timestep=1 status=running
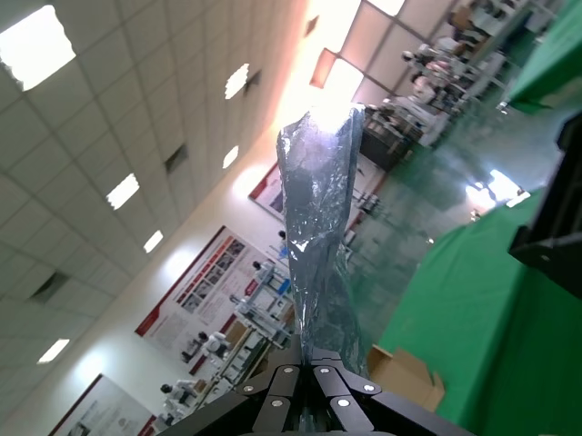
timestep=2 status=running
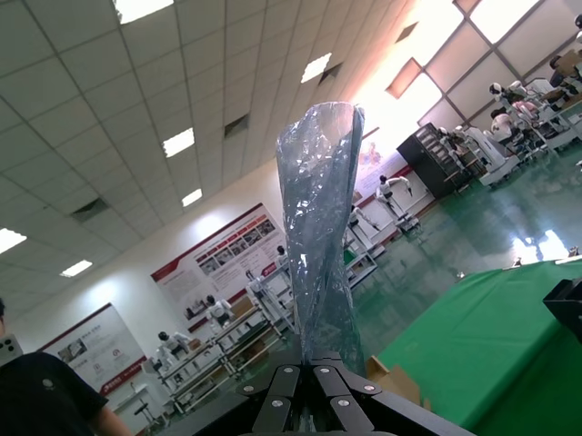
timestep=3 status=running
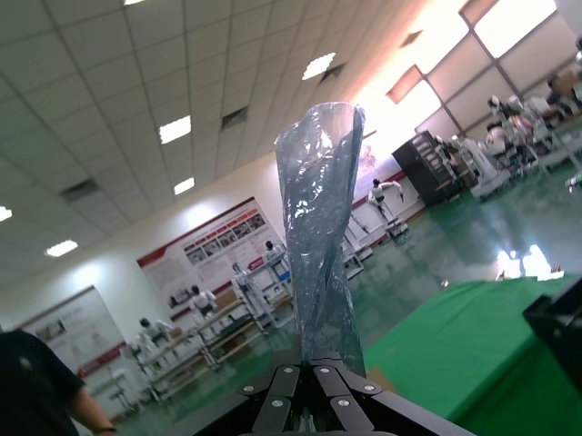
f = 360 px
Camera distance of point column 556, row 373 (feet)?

Depth: 2.6 feet.

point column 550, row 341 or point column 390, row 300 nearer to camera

Point column 550, row 341 is nearer.

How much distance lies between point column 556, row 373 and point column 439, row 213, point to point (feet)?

About 22.3 feet.

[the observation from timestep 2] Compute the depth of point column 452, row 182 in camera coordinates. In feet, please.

I'd say 23.2 feet.

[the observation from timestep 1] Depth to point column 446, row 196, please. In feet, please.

13.7 feet or so.

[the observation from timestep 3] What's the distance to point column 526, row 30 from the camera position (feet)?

Its depth is about 18.5 feet.

